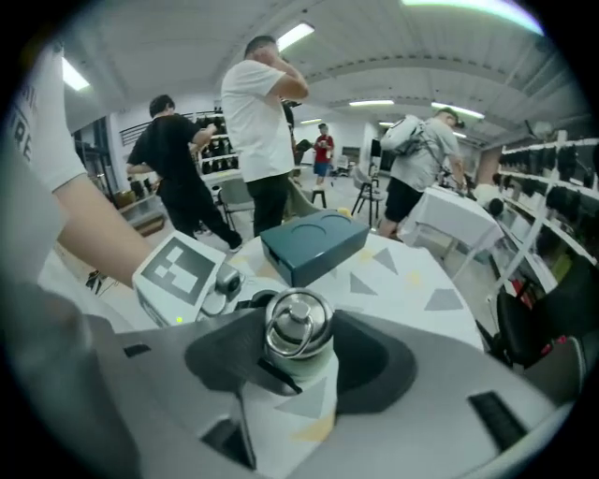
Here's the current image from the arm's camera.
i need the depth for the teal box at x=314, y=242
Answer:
29.4 cm.
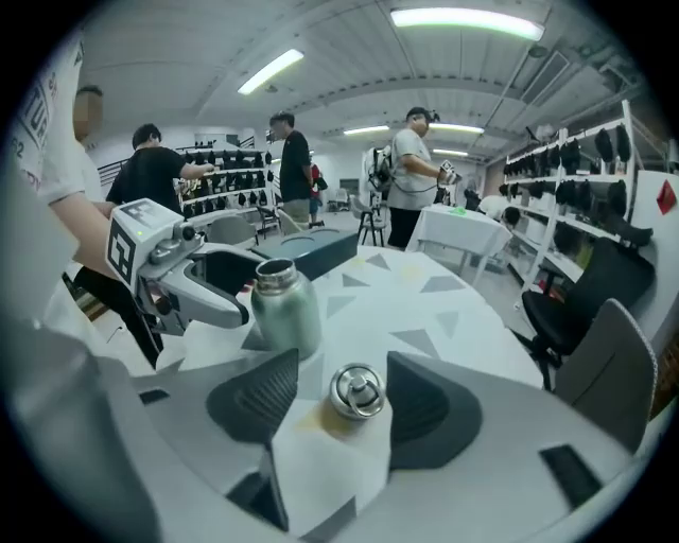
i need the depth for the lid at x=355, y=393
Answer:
11.9 cm.
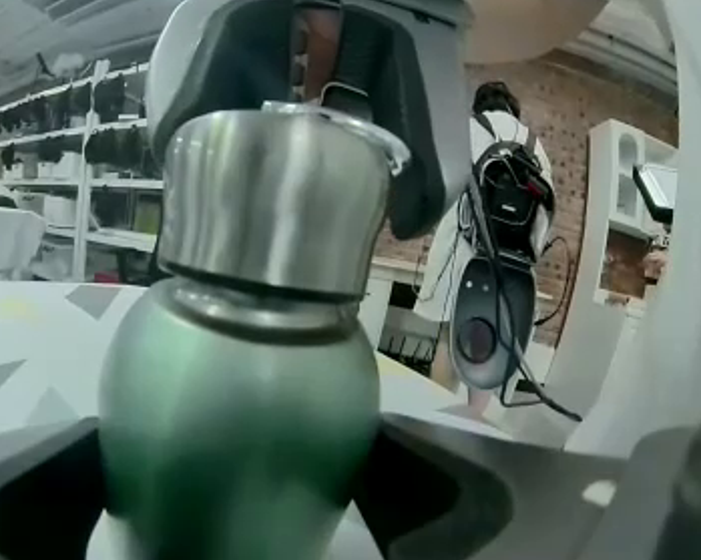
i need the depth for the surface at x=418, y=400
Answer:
26.8 cm.
